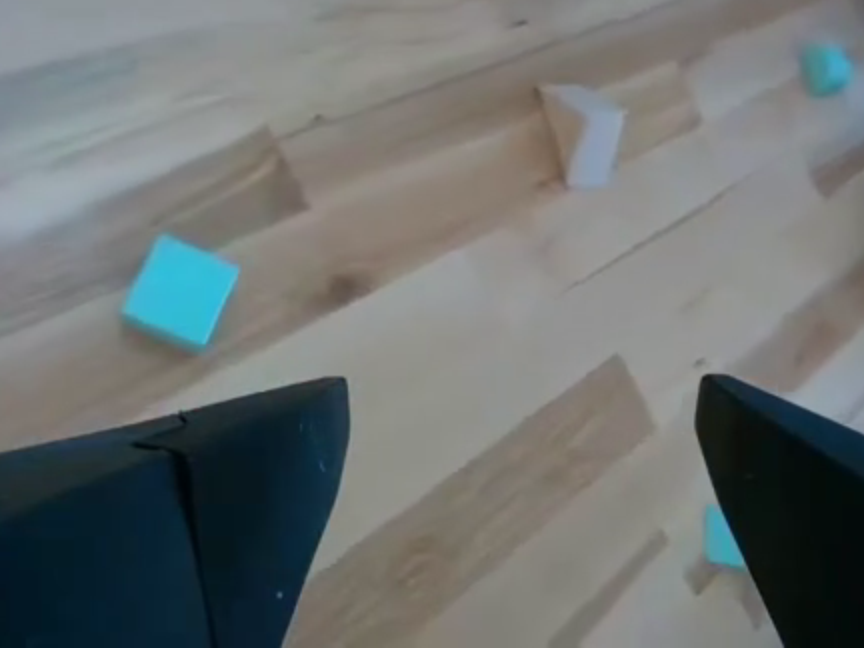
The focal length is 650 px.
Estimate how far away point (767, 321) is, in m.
0.407
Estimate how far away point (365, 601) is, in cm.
26.2
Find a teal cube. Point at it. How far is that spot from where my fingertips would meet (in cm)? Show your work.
Where the fingertips would meet: at (524, 408), depth ≈ 11.0 cm
Teal cube: at (185, 281), depth ≈ 22.1 cm
Ahead = object depth − fingertip depth = 22.1 − 11.0 = 11.1 cm
Right of the fingertips ≈ -10.6 cm
Down from the fingertips ≈ -2.4 cm
Straight-line distance = √(ahead² + right² + down²) = √(11.1² + (-10.6)² + (-2.4)²) = 15.5 cm
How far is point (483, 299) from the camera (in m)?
0.312
